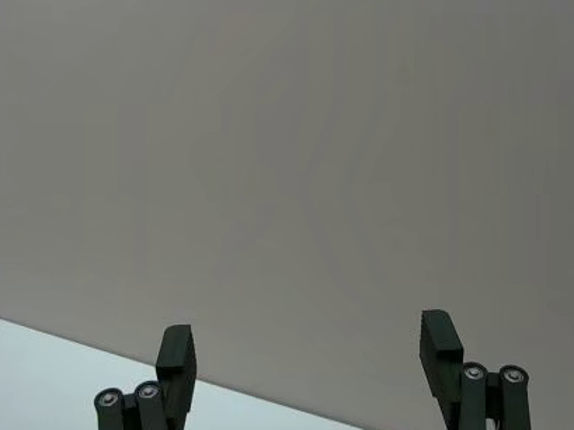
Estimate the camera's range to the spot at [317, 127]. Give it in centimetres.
~37.8 cm
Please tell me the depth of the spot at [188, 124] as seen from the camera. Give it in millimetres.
~427 mm
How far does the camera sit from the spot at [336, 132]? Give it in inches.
~14.7 in
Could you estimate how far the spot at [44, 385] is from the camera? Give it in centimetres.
~50.5 cm
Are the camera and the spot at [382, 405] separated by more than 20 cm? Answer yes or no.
Yes
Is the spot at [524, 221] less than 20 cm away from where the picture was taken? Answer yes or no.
No
